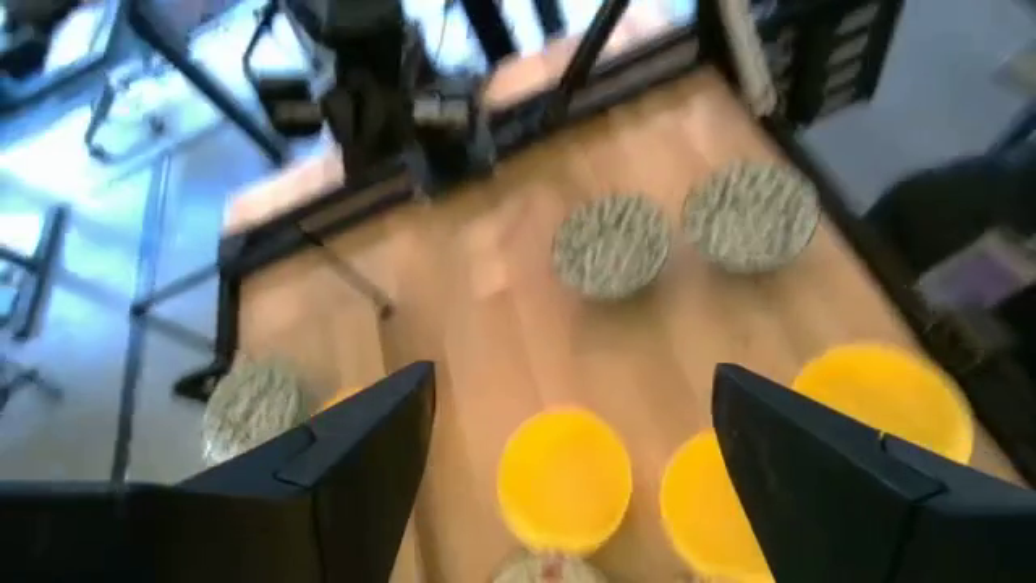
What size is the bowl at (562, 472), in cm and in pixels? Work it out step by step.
Actual span: about 12.1 cm
Edge pixels: (556, 550), (573, 409)
Span in the image = sqrt((573 - 556)^2 + (550 - 409)^2) = 142 px
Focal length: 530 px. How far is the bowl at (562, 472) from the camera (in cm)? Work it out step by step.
Distance = focal length * actual span / span in the image = 530 * 12.1 / 142 = 45.2 cm
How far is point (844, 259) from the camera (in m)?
0.51
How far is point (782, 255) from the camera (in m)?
0.47
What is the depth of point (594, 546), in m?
0.43
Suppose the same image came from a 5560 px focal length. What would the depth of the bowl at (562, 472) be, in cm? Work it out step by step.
Distance = focal length * actual span / span in the image = 5560 * 12.1 / 142 = 473.8 cm
